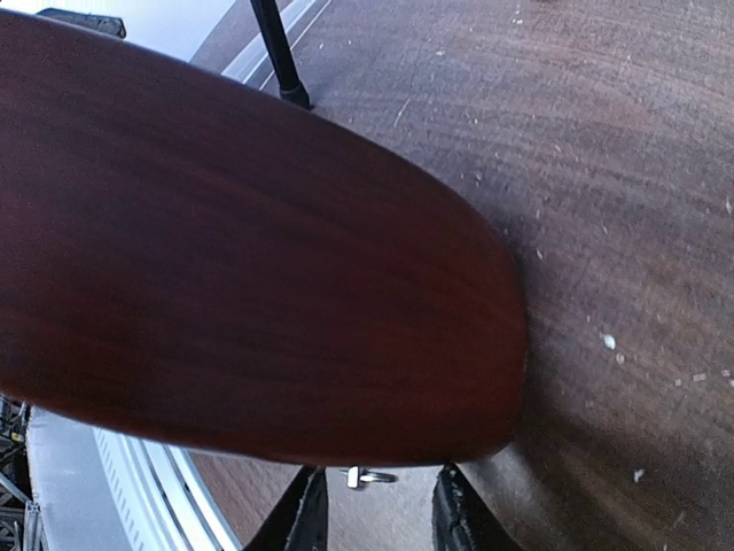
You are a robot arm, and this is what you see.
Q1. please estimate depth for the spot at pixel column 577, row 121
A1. The camera is 136 millimetres from the spot at pixel column 577, row 121.

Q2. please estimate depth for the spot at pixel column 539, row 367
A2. The camera is 120 millimetres from the spot at pixel column 539, row 367.

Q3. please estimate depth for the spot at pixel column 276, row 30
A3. The camera is 180 millimetres from the spot at pixel column 276, row 30.

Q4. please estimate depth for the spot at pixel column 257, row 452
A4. The camera is 68 millimetres from the spot at pixel column 257, row 452.

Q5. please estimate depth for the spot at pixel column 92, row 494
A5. The camera is 283 millimetres from the spot at pixel column 92, row 494.

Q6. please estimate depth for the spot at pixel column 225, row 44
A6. The camera is 416 millimetres from the spot at pixel column 225, row 44.

